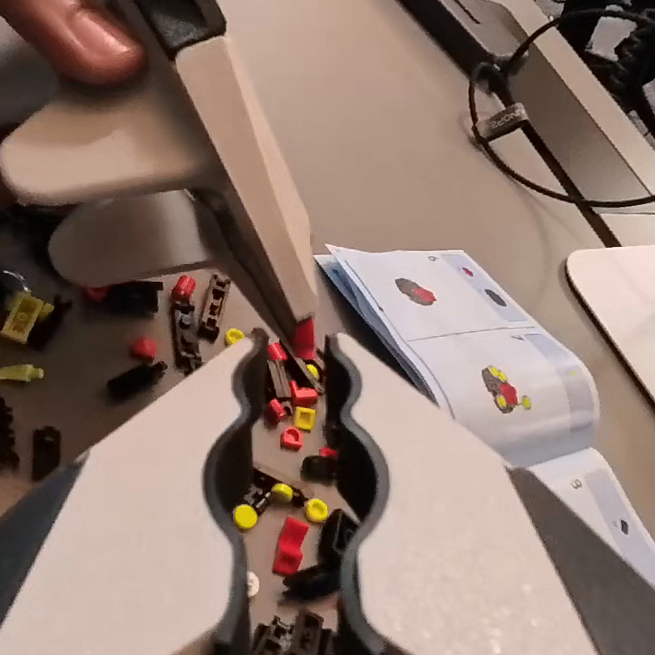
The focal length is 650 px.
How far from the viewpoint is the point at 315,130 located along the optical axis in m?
0.38

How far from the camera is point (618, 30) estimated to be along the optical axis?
8.998 feet

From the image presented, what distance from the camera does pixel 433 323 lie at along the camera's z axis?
297mm

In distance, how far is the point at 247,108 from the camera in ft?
0.49

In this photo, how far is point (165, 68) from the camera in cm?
15.5

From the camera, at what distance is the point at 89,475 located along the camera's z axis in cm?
8.9

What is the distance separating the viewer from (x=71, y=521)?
8.0 cm

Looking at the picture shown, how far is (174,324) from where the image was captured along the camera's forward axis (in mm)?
249

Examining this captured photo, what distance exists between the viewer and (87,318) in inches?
9.21
